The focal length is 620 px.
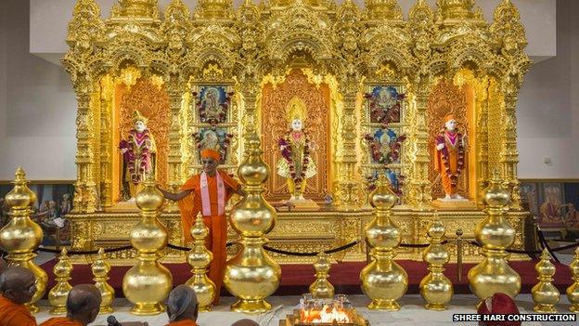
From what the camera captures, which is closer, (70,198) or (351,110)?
(351,110)

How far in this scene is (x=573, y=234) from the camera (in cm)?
1405

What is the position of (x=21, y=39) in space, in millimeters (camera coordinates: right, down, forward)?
(-5978, -2756, 13844)

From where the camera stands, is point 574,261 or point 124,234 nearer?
point 574,261

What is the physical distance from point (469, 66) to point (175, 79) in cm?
535

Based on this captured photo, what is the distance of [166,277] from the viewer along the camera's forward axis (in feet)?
16.5

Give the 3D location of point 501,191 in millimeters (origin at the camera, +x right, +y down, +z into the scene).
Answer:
(1681, 228, 4914)

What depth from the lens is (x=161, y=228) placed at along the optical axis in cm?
502

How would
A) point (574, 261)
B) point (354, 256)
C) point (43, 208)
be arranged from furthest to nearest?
point (43, 208) > point (354, 256) > point (574, 261)

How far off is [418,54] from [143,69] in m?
4.92

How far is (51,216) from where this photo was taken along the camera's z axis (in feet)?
44.2

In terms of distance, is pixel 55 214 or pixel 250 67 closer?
pixel 250 67

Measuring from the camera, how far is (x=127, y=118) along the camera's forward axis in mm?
11781

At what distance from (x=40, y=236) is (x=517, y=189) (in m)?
8.72

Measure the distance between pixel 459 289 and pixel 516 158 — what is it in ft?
14.4

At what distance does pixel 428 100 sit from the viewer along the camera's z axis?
11.8m

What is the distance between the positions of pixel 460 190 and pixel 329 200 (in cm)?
268

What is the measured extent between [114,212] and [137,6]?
3.76m

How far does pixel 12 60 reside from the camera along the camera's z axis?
13695 mm

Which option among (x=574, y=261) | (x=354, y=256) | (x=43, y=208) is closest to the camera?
(x=574, y=261)

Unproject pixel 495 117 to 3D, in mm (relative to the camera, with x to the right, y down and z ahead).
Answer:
(3851, -852, 11617)

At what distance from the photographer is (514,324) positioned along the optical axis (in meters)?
3.63

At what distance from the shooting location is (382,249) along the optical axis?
5.12 metres
